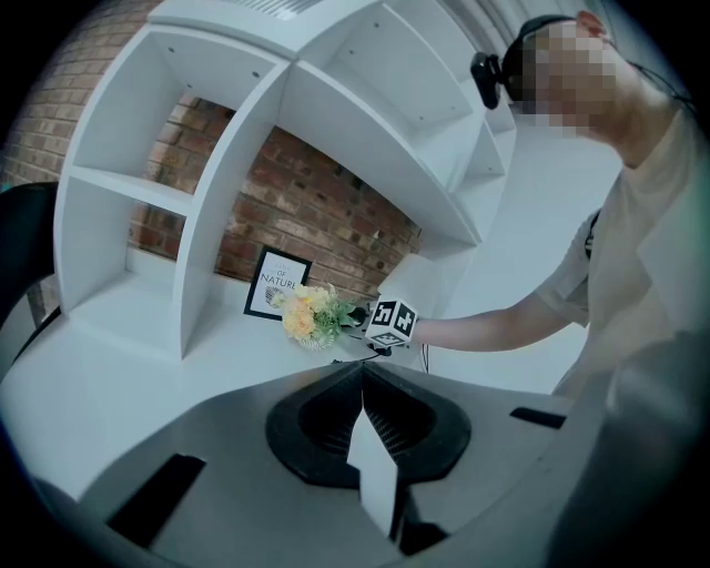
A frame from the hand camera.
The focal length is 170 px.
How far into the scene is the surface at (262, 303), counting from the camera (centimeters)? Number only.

44.3

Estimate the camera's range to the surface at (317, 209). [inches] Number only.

20.1

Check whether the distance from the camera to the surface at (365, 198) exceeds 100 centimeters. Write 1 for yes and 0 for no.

0

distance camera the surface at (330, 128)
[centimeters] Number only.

27.2

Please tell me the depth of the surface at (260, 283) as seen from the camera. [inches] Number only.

17.0

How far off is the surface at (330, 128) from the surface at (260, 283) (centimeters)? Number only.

42.0

